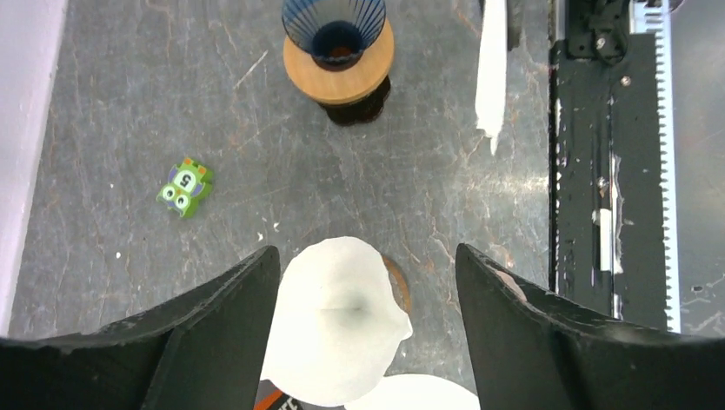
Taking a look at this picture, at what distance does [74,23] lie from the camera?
1.898 feet

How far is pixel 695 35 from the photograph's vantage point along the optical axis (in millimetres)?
433

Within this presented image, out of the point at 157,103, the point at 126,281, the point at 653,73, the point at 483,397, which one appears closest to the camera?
the point at 483,397

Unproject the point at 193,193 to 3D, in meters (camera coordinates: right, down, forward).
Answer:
(-0.216, -0.015, 0.485)

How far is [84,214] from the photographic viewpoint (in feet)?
1.730

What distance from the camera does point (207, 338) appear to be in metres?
0.086

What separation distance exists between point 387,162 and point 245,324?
376 millimetres

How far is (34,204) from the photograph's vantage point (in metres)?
0.542

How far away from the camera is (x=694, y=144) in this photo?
41.6cm

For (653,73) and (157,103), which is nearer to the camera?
(653,73)

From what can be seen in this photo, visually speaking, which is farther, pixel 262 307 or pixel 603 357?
pixel 262 307

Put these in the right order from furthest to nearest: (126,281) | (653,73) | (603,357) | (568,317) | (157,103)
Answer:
(157,103) > (126,281) > (653,73) > (568,317) > (603,357)

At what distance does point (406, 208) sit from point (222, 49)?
341mm

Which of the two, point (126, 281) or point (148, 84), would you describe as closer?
point (126, 281)

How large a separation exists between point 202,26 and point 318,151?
26.0cm

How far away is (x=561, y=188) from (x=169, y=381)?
17.88 inches

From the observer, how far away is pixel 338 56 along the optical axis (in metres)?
0.422

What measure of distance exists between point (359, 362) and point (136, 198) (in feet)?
1.401

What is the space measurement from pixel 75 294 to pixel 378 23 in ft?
1.713

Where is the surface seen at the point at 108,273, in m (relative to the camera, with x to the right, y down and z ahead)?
(-0.341, 0.092, 0.508)

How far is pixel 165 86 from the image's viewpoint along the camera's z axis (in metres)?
0.537

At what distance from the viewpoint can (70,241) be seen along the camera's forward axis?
1.720 feet

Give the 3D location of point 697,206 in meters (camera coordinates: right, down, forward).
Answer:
(0.374, 0.001, 0.406)
